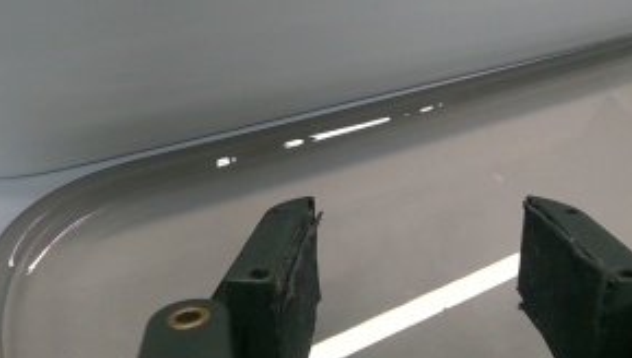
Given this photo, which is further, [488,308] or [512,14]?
[512,14]

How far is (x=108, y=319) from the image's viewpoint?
11.6 centimetres

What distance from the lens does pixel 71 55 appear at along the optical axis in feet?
0.367

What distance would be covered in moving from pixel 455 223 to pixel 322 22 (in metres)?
0.068

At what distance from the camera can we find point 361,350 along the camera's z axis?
11.3 cm

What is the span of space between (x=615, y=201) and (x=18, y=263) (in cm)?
17.2

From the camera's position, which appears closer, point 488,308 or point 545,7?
point 488,308

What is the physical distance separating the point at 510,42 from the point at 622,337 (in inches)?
5.32

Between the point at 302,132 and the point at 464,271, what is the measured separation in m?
0.066

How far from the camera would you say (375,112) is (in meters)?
0.161

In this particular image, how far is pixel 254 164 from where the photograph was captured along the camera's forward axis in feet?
0.480

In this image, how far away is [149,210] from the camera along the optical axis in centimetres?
13.5

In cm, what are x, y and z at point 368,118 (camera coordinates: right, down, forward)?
(1.8, -2.0, 15.9)

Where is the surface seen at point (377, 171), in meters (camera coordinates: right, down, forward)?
(0.019, -0.002, 0.147)

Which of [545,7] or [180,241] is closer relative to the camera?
[180,241]

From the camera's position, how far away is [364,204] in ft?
0.459

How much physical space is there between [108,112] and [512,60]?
139 millimetres

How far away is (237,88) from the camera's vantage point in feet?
0.450

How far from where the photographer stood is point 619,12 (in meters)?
0.179

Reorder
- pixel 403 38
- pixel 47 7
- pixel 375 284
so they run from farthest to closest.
pixel 403 38 → pixel 375 284 → pixel 47 7

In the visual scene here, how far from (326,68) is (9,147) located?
0.085 m

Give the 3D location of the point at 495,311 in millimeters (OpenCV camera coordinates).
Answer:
(48, 35, 120)

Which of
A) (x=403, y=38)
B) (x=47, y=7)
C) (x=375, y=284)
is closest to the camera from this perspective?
(x=47, y=7)
